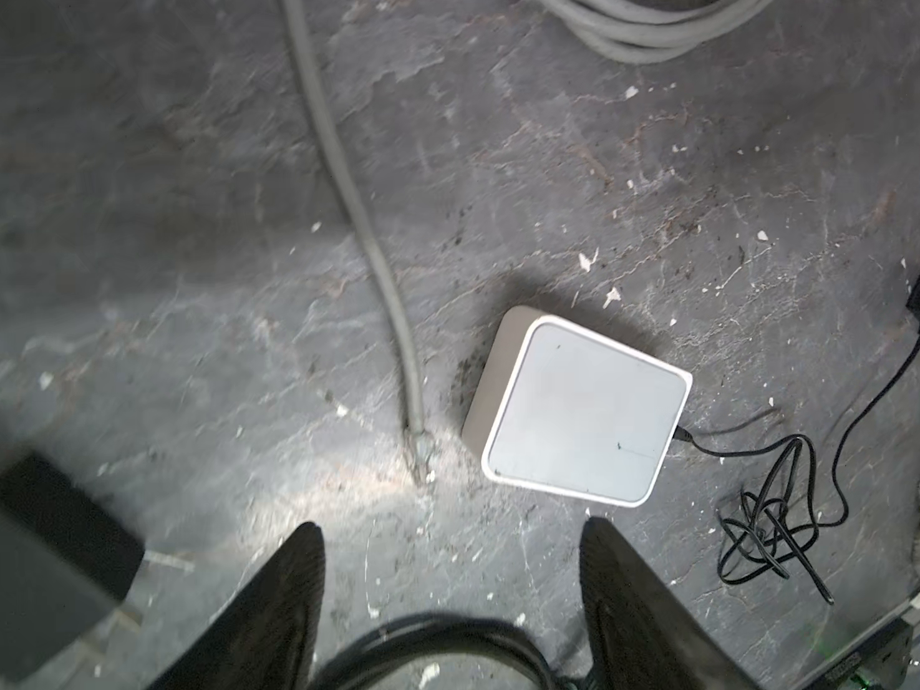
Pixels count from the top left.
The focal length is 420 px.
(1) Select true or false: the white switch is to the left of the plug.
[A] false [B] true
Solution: A
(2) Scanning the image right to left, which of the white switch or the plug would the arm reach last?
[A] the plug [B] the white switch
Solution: A
